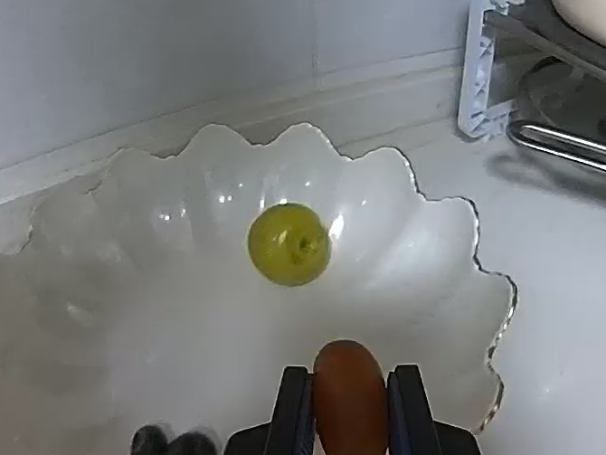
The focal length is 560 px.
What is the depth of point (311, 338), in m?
0.312
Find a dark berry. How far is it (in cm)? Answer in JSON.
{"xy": [149, 445], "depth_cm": 24.0}
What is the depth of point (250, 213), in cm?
35.9
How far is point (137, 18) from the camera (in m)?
0.342
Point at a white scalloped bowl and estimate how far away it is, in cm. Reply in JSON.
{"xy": [52, 298], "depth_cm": 29.7}
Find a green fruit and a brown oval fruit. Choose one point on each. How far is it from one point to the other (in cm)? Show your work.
Green fruit: at (289, 244), depth ≈ 31.7 cm
Brown oval fruit: at (351, 407), depth ≈ 11.2 cm
Offset in the image plane ≈ 4.5 cm
Depth offset = 31.7 - 11.2 = 20.5 cm
Distance = sqrt(offset in the image plane^2 + depth offset^2) = sqrt(4.5^2 + 20.5^2) = 21.0 cm
